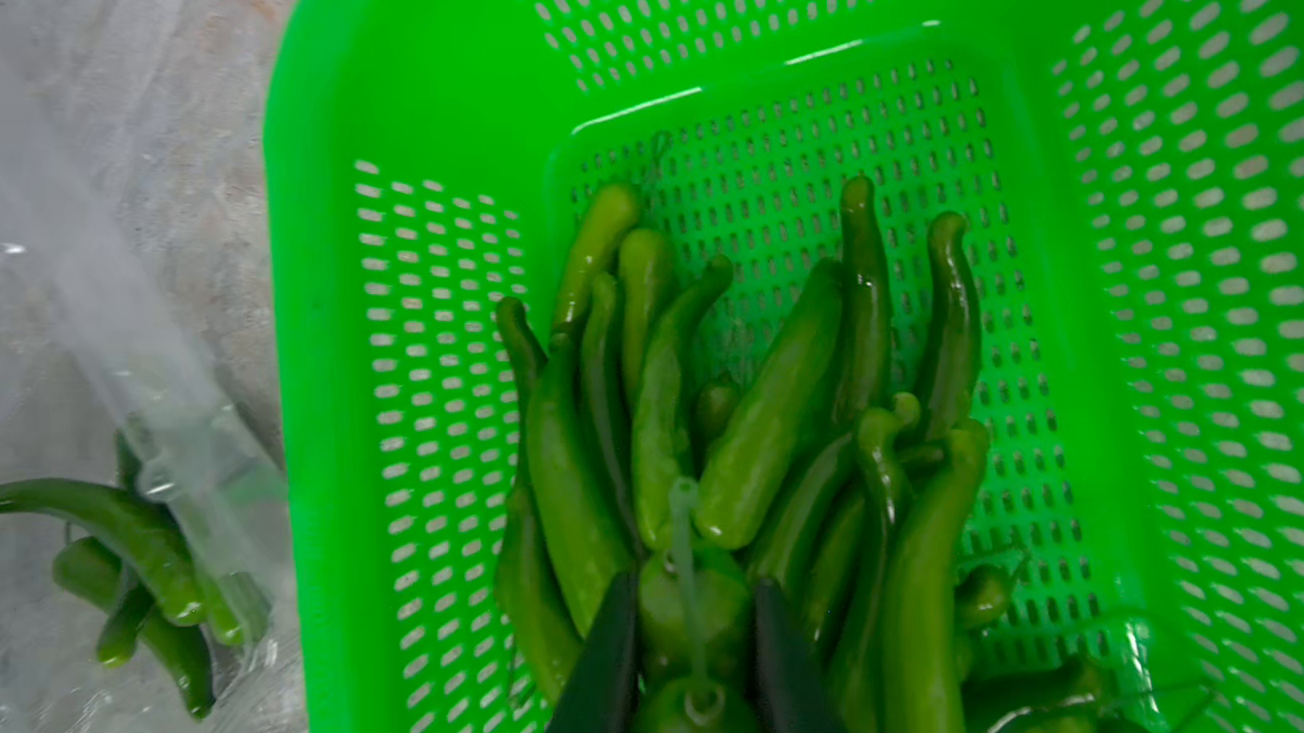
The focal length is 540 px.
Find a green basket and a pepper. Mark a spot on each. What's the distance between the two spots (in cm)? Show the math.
Green basket: pixel (1134, 39), depth ≈ 15.3 cm
Pepper: pixel (771, 428), depth ≈ 15.4 cm
Offset in the image plane ≈ 14.7 cm
Depth offset = 15.4 - 15.3 = 0.1 cm
Total distance = sqrt(offset in the image plane^2 + depth offset^2) = sqrt(14.7^2 + 0.1^2) = 14.7 cm
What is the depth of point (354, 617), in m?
0.144
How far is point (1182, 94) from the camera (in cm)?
14.3
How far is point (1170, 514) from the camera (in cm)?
16.6
